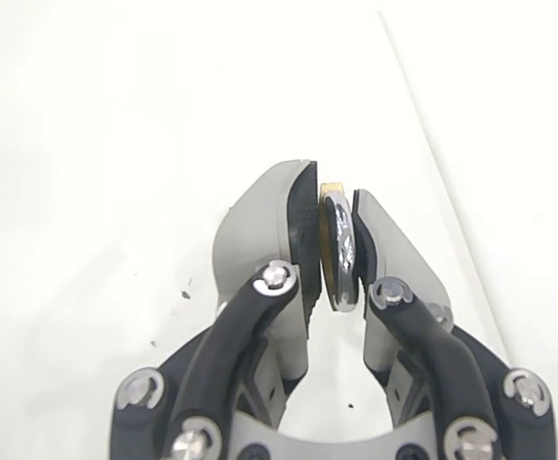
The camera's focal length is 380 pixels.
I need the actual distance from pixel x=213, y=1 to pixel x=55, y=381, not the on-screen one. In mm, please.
185 millimetres
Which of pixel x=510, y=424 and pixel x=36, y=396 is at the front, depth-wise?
Pixel x=510, y=424
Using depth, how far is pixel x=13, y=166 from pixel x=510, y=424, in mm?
205 millimetres
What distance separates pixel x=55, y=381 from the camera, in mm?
185 millimetres
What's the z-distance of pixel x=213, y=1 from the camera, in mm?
172 millimetres
